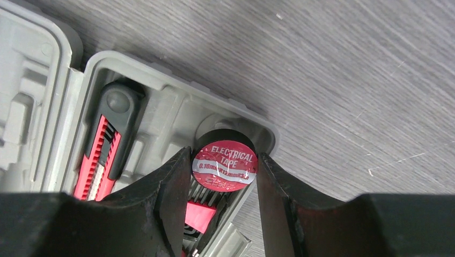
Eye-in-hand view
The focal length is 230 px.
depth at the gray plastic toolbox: 5.2 inches
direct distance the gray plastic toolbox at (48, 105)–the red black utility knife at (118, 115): 1.6 inches
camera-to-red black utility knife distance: 5.5 inches
